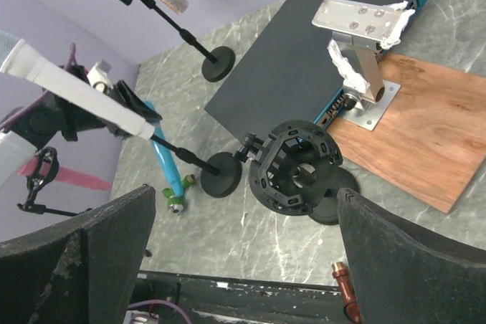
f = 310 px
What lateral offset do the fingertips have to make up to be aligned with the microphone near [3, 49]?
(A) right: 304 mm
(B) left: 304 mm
B
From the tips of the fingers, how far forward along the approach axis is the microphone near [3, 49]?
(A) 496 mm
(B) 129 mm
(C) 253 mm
C
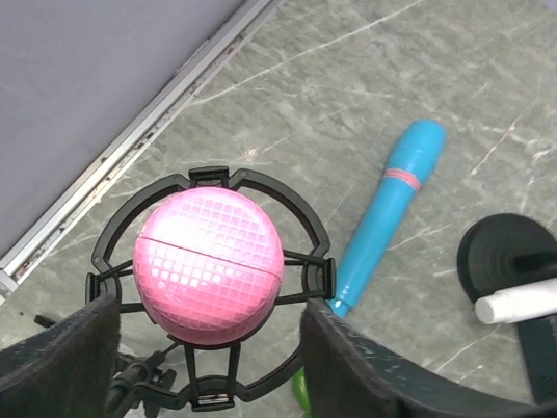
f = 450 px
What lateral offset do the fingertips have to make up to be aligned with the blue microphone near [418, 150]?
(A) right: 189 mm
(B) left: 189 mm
A
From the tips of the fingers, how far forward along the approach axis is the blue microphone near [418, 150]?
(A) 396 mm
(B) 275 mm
B
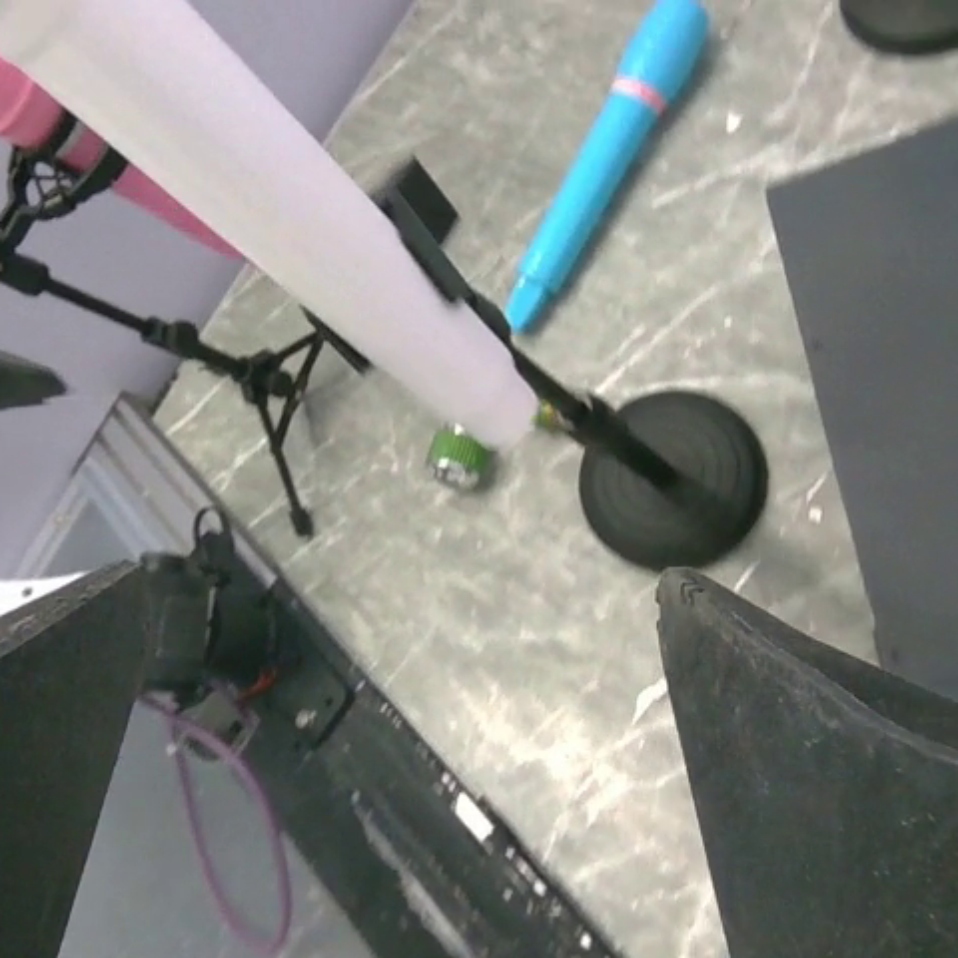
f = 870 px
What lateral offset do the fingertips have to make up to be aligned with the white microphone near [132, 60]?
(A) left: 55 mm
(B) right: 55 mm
A
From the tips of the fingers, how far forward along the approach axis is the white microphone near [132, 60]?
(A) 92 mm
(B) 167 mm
A
